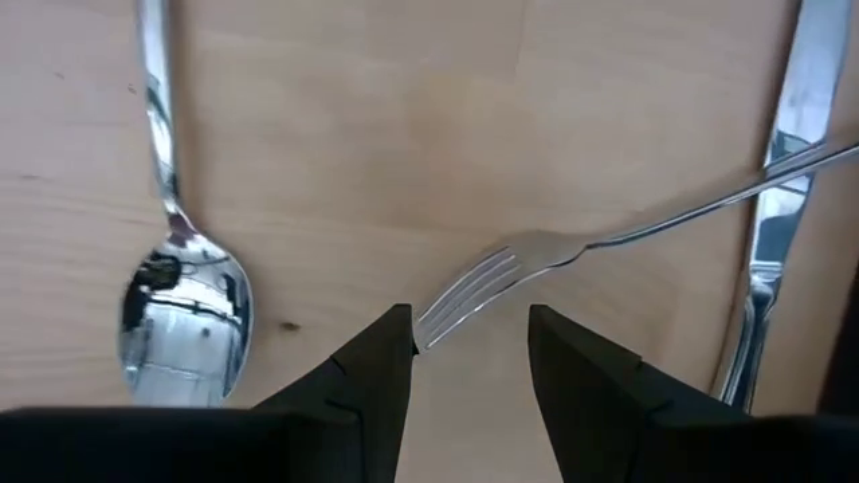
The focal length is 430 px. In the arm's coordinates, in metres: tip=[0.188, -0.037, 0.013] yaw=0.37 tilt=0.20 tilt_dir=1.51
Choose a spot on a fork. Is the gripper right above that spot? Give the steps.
Fork: at (485, 282)
Going straight down, the gripper lands at: (459, 290)
Error right in the image: about 0.008 m
Error up in the image: about 0.002 m
Image right, in the arm's axes = (cos(yaw), sin(yaw)) = (cos(0.37), sin(0.37)) = (0.932, 0.362)
Image up, in the arm's axes = (-sin(yaw), cos(yaw)) = (-0.362, 0.932)
Move = error right * image right + error up * image up = 0.008 * (0.932, 0.362) + 0.002 * (-0.362, 0.932) = (0.007, 0.005) m
Target = tip + move = (0.188, -0.037) + (0.007, 0.005) = (0.195, -0.032) m
Distance to move = sqrt(0.007^2 + 0.005^2) = 0.009 m
Lined up (within 0.02 m)? 0.009 < 0.02, so yes
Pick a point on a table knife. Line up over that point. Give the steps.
Table knife: at (772, 203)
Going straight down, the gripper lands at: (459, 290)
Error right in the image: about 0.100 m
Error up in the image: about 0.026 m
Image right, in the arm's axes = (cos(yaw), sin(yaw)) = (cos(0.37), sin(0.37)) = (0.932, 0.362)
Image up, in the arm's axes = (-sin(yaw), cos(yaw)) = (-0.362, 0.932)
Move = error right * image right + error up * image up = 0.100 * (0.932, 0.362) + 0.026 * (-0.362, 0.932) = (0.084, 0.060) m
Target = tip + move = (0.188, -0.037) + (0.084, 0.060) = (0.272, 0.023) m
Distance to move = sqrt(0.084^2 + 0.060^2) = 0.103 m
Lined up to begin with (within 0.02 m)? 0.103 >= 0.02, so no
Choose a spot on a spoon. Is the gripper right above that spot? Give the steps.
Spoon: at (184, 302)
Going straight down, the gripper lands at: (459, 290)
Error right in the image: about -0.074 m
Error up in the image: about 0.002 m
Image right, in the arm's axes = (cos(yaw), sin(yaw)) = (cos(0.37), sin(0.37)) = (0.932, 0.362)
Image up, in the arm's axes = (-sin(yaw), cos(yaw)) = (-0.362, 0.932)
Move = error right * image right + error up * image up = -0.074 * (0.932, 0.362) + 0.002 * (-0.362, 0.932) = (-0.070, -0.025) m
Target = tip + move = (0.188, -0.037) + (-0.070, -0.025) = (0.118, -0.062) m
Distance to move = sqrt((-0.070)^2 + (-0.025)^2) = 0.074 m
Lined up (within 0.02 m)? 0.074 >= 0.02, so no
